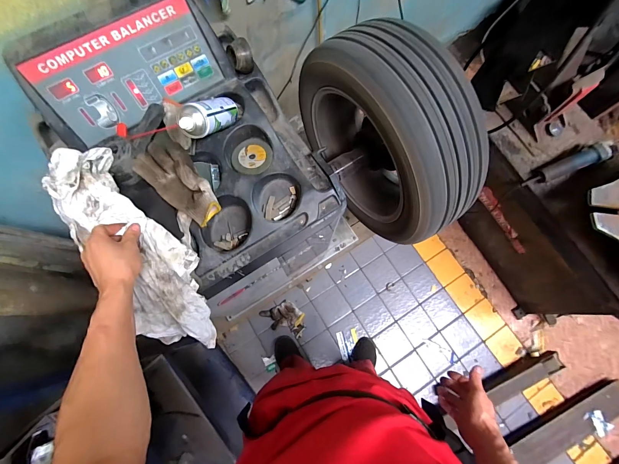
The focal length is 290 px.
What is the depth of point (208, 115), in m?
0.58
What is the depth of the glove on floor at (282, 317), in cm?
140.8
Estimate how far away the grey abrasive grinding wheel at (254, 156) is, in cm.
67.7
